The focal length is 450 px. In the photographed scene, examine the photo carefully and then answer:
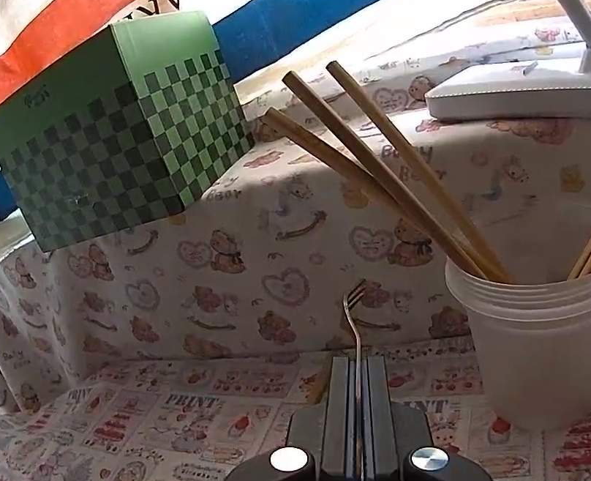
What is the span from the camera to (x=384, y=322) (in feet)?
1.021

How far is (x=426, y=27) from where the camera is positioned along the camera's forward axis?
1.013 feet

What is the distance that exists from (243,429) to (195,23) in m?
0.308

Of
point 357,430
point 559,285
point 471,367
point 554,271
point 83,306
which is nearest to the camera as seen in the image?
point 357,430

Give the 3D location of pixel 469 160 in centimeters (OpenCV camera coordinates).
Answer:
(9.8, -4.6, 23.9)

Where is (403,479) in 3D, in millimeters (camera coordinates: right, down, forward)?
(19, 45, 73)

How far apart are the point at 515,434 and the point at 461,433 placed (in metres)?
0.031

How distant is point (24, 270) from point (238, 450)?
0.997 ft

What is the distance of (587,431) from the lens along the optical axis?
188mm

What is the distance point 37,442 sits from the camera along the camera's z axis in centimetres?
36.5

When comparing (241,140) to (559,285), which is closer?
(559,285)

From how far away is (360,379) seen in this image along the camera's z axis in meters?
0.109

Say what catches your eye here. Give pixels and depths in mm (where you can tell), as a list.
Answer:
- white desk lamp (528, 85): 216 mm
- gold metal fork (358, 341)
- translucent white plastic cup (539, 337): 172 mm
- green checkered box (122, 140): 273 mm

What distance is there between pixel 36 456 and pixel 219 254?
0.899 feet

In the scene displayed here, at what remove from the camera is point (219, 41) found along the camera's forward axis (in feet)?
1.248

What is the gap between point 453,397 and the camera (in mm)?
253

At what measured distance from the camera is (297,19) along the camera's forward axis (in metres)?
0.343

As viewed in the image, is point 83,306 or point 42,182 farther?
point 83,306
